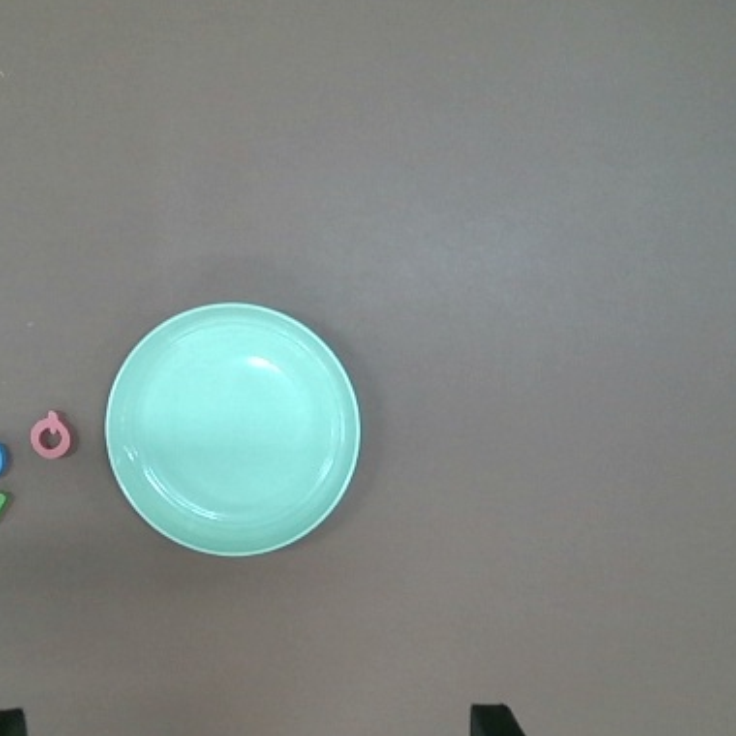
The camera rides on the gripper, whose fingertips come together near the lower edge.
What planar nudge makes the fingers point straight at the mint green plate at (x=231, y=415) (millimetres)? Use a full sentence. Aiming the tool tip at the mint green plate without moving forward requires 39 millimeters to the left and 33 millimeters up.
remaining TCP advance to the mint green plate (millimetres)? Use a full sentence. The remaining forward travel before the fingers are even with the mint green plate is 446 millimeters.
